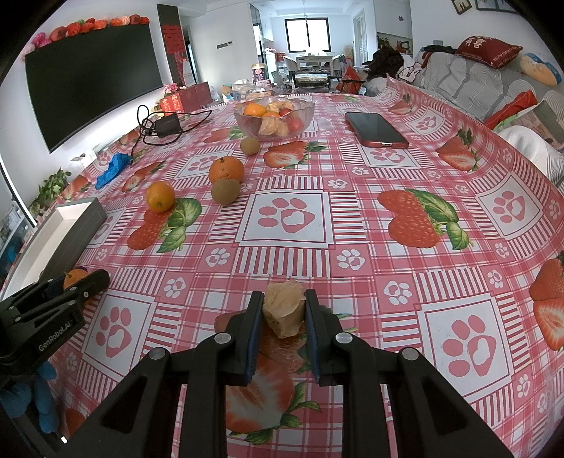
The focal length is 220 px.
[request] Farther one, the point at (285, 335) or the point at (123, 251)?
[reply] point at (123, 251)
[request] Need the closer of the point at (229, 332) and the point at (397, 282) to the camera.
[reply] point at (229, 332)
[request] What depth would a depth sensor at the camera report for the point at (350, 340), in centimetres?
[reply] 7.2
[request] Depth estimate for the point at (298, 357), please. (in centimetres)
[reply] 10.6
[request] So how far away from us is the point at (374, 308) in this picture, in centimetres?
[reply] 12.0
